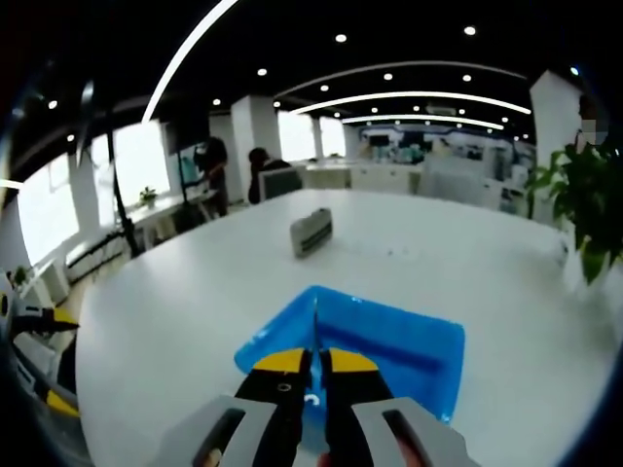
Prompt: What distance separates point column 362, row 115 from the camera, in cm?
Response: Along the camera's viewing axis, point column 362, row 115 is 513.0 centimeters out.

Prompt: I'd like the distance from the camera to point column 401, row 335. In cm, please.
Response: Point column 401, row 335 appears at a camera distance of 17.8 centimeters.

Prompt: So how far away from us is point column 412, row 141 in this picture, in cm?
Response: Seen from the camera, point column 412, row 141 lies at a depth of 448.3 centimeters.

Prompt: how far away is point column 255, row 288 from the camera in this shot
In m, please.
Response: In camera coordinates, point column 255, row 288 has a depth of 0.324 meters.

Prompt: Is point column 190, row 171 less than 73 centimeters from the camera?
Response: no

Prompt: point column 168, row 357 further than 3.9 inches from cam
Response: yes

